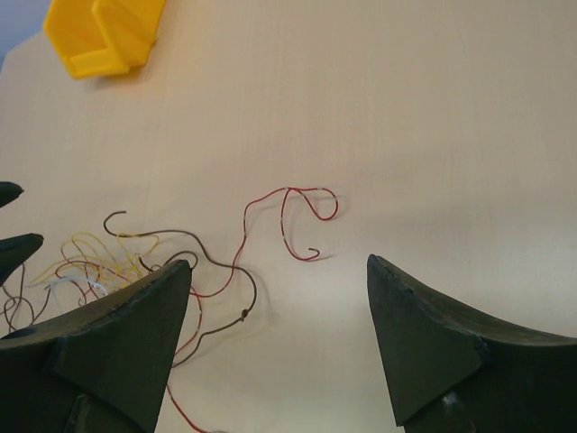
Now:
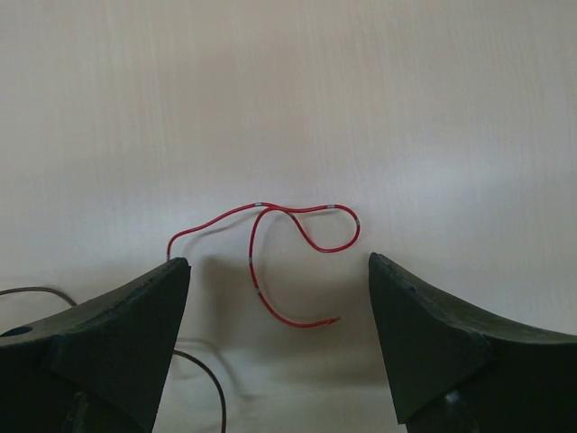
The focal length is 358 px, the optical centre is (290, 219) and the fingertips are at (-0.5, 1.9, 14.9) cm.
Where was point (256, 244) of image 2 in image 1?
[288, 215]
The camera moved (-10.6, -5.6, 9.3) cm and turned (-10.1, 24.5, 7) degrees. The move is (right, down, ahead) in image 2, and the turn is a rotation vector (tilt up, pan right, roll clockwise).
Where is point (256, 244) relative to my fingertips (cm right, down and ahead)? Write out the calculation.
Match in image 1: (288, 215)
Lens distortion: small
Without the rotation = (288, 215) rotated by (10.1, -24.5, -7) degrees = (118, 157)
Shift in x = 118 − 256 = -138 px
Pixels from centre = 118 − 290 = -172 px
Depth = (focal length × move right − pixels from centre × move ahead) / shift = (358 × (-10.6) − (-172) × 9.3) / (-138) = (-3794.8 − (-1599.6)) / (-138) = -2195.2 / (-138) = 15.9 cm
Right of the camera = (x − centre x) × depth / focal length = (256 − 290) × 15.9 / 358 = -1.5 cm
Down from the camera = (y − centre y) × depth / focal length = (244 − 219) × 15.9 / 358 = 1.1 cm
From the fingertips = (right, down, depth) − fingertips = (-1.5, 1.1, 15.9) − (-0.5, 1.9, 14.9) = (-1.0, -0.8, 1.0) cm
Between the fingers? maybe
